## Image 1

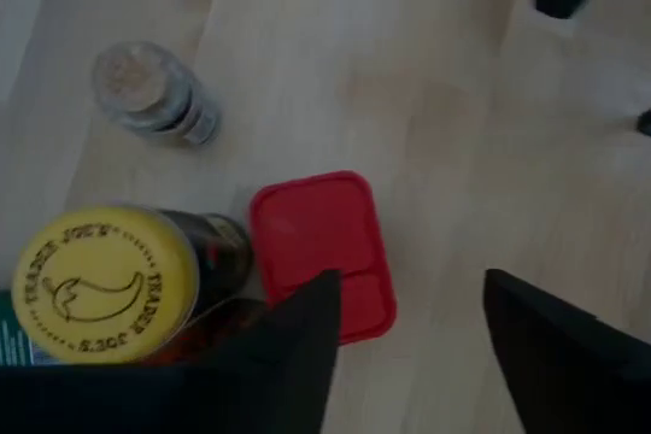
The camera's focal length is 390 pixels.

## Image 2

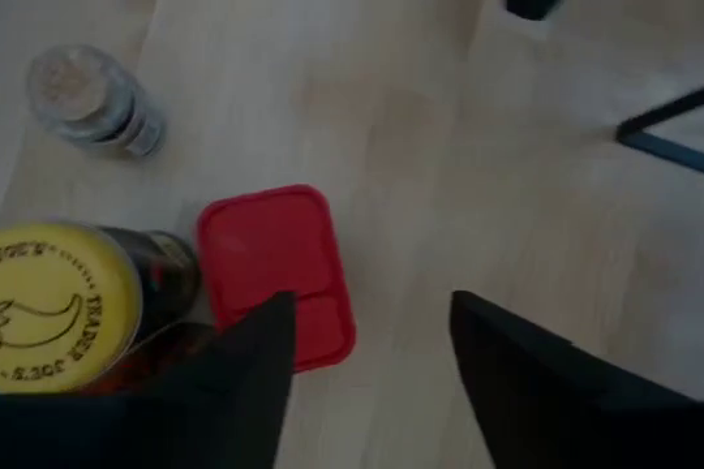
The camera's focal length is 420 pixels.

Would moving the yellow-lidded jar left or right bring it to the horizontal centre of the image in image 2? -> Right
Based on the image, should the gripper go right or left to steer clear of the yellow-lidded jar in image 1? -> Right
